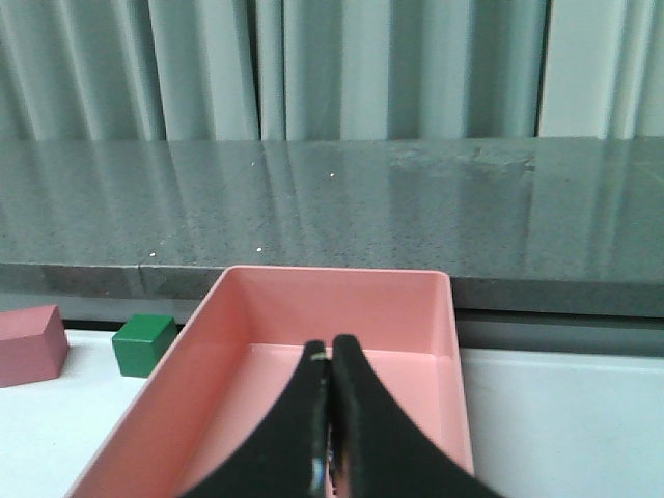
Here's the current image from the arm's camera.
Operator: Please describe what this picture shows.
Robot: A dark gripper reaches over an open pink bin on a white surface, with a green block and a reddish block to the left, and a dark speckled slab and a pale curtain behind.
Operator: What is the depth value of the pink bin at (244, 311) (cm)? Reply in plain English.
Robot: The pink bin at (244, 311) sits about 57.5 cm away.
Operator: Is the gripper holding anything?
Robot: I can't see anything held in the gripper, which is reaching into the open container.
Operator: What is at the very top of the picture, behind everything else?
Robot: It's a pale grey-green curtain hanging in folds.
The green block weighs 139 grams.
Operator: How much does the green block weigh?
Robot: The green block weighs 139 grams.
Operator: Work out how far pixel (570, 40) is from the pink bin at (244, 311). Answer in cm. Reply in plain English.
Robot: Best guess: 85.5 cm.
